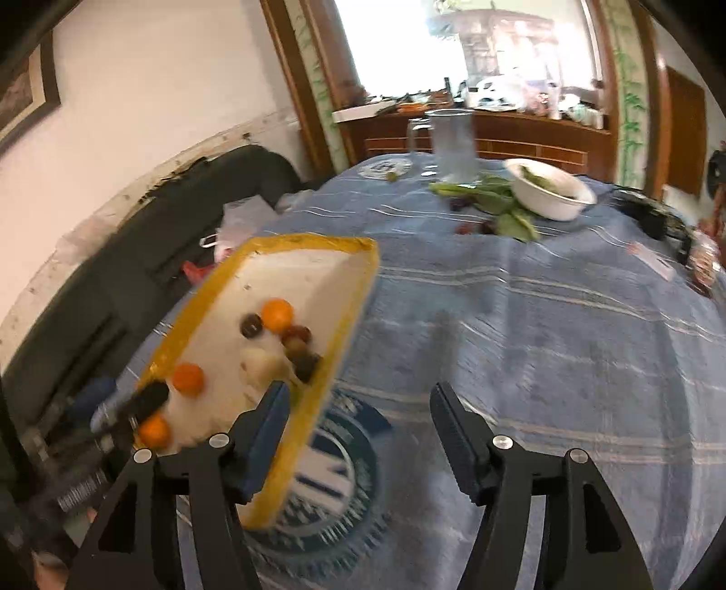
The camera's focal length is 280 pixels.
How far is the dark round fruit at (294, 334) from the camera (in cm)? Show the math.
Real size: about 2.9 cm
Edges: (280, 335), (311, 333)
Apparent size = sqrt((311 - 280)^2 + (335 - 333)^2) = 31 px
Distance = focal length * real size / apparent size = 280 * 2.9 / 31 = 26.2 cm
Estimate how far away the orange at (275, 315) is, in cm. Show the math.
Real size: about 3.5 cm
Edges: (264, 327), (288, 303)
Apparent size = sqrt((288 - 264)^2 + (327 - 303)^2) = 34 px
Distance = focal length * real size / apparent size = 280 * 3.5 / 34 = 28.8 cm
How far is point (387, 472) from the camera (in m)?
0.163
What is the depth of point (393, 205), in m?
0.431
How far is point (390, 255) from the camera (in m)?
0.332
